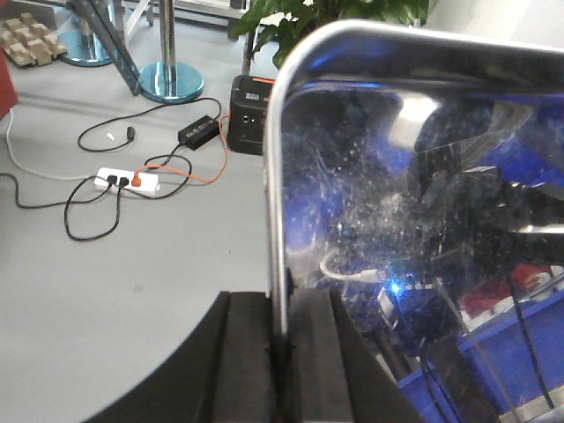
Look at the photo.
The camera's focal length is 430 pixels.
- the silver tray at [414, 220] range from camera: 196mm
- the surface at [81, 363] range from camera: 1183mm
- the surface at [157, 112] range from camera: 1912mm
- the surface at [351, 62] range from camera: 161mm
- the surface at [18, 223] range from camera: 1471mm
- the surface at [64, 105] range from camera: 2034mm
